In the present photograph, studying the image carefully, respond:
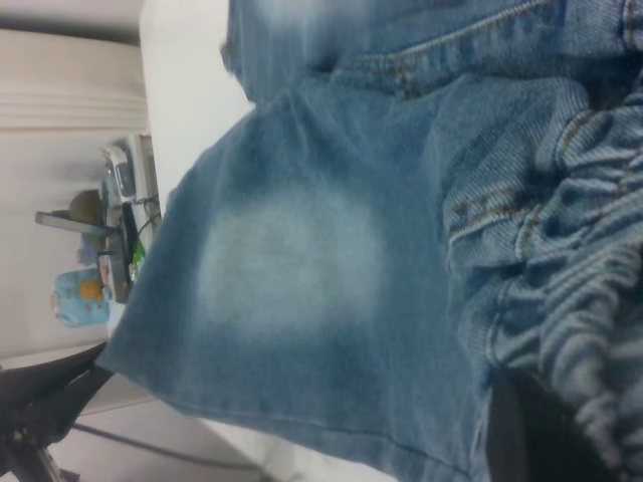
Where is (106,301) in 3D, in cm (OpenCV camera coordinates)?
(-86.0, 22.6, 253.1)

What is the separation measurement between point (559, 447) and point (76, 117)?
100.4 centimetres

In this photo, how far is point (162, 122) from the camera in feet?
2.799

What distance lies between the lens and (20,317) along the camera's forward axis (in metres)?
2.768

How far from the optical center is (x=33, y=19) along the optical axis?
94.6cm

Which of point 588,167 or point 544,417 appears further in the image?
point 588,167

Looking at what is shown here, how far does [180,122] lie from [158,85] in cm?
11.3

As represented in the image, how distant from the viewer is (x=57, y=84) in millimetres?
935

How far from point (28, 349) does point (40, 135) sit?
212.2cm

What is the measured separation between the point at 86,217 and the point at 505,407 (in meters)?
2.502

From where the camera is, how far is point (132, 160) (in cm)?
169.9

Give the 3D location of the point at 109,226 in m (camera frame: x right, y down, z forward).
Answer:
(-0.752, -0.075, 2.233)

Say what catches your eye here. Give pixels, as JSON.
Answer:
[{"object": "ruched waistband", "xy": [583, 291]}]

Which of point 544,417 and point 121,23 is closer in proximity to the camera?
point 544,417

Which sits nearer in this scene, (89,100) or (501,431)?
(501,431)

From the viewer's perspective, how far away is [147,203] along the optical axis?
1.659 m

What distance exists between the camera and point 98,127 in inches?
39.81

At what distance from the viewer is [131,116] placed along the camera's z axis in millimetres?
1016
